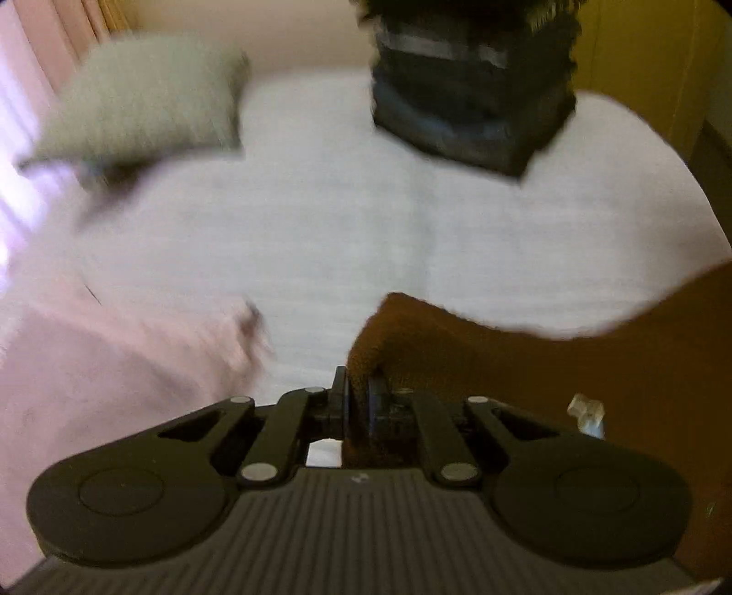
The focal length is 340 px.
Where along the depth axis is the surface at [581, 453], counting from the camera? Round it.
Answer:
approx. 6 cm
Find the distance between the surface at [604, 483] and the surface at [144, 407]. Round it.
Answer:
approx. 31 cm
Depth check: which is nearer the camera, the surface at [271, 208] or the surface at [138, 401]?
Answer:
the surface at [138, 401]
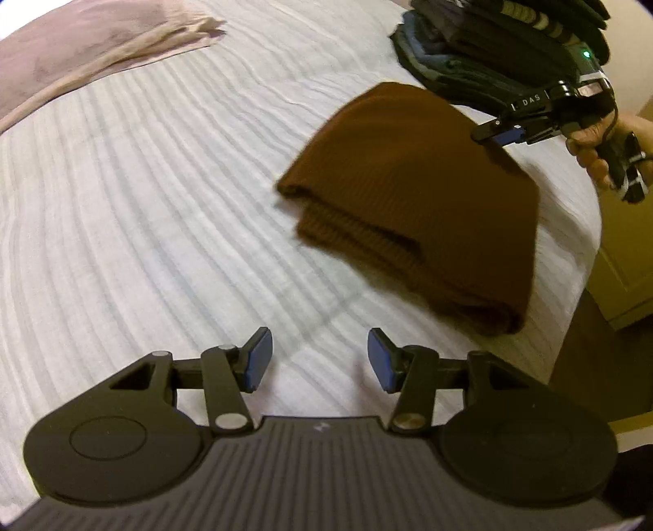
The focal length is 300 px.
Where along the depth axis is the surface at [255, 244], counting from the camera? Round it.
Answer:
approx. 23 cm
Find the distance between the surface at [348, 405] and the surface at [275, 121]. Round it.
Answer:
approx. 29 cm
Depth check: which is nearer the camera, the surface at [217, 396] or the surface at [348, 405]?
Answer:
the surface at [217, 396]
